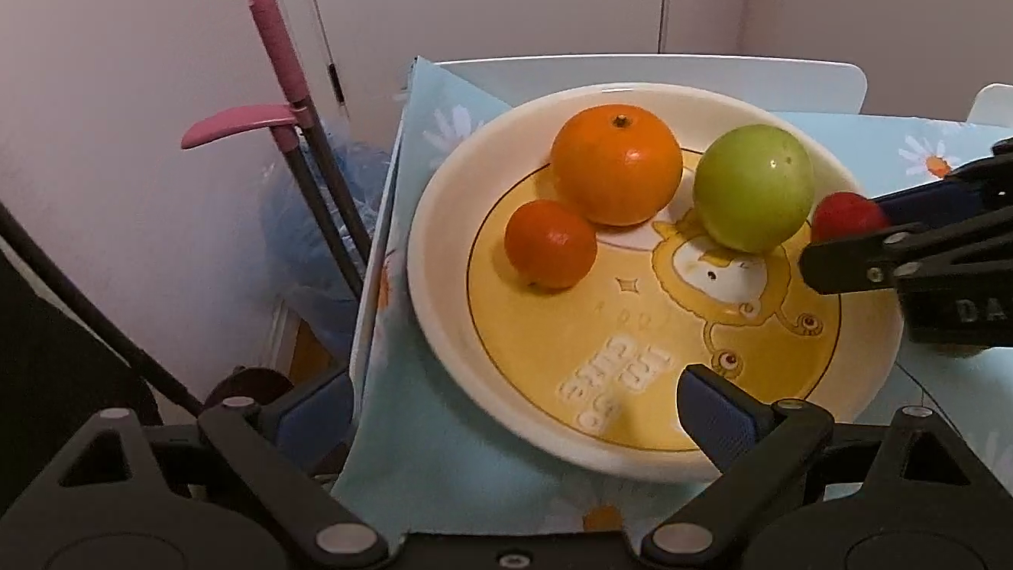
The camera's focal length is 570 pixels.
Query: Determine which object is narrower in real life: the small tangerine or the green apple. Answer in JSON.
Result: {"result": "small tangerine"}
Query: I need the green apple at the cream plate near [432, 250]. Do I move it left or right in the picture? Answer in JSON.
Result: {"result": "left"}
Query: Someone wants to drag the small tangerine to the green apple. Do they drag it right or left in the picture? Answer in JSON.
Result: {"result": "right"}
